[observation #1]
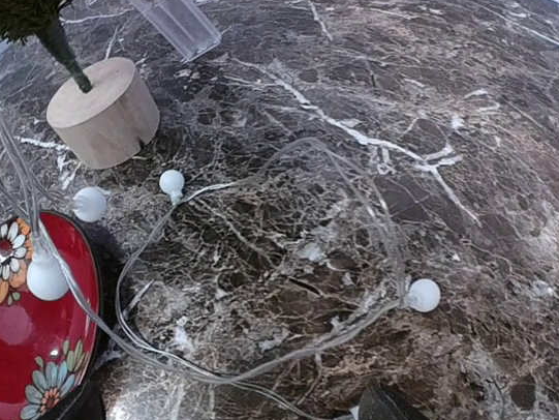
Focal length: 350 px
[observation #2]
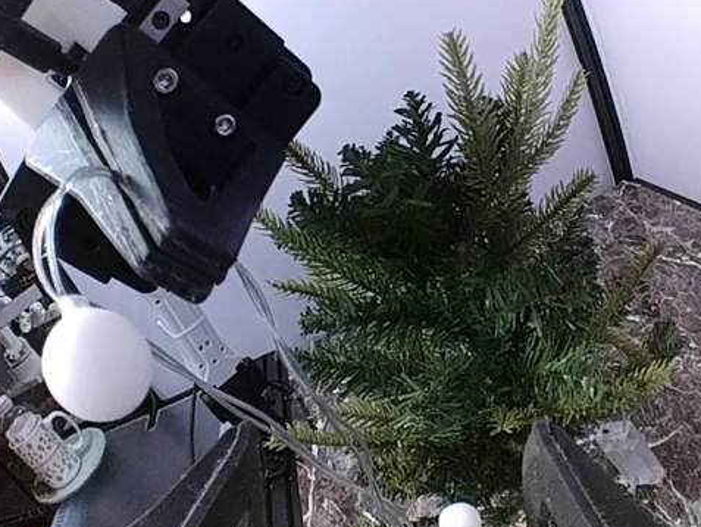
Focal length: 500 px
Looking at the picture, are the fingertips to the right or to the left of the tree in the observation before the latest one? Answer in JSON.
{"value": "right"}
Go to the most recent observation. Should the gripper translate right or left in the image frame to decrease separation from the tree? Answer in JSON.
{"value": "right"}
